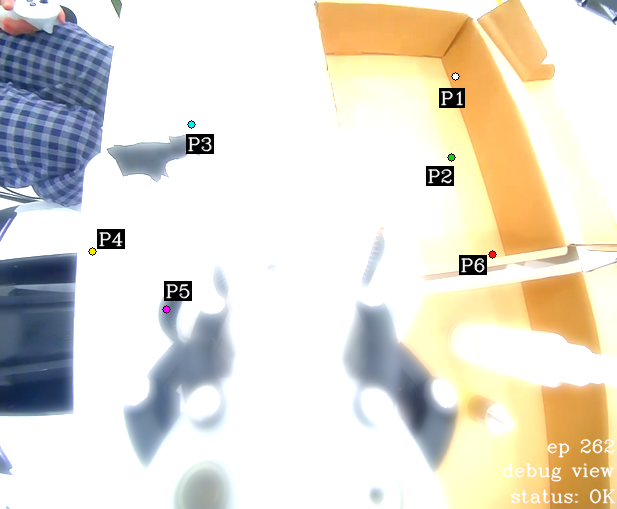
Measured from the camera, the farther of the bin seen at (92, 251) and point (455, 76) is point (455, 76).
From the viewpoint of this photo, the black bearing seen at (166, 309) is 166 mm away.
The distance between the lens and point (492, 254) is 264 mm.
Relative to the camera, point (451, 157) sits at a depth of 288 mm.
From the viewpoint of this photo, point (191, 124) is 275 mm away.
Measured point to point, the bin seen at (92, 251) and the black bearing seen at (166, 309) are 62 mm apart.
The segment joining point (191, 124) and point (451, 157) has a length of 329 mm.
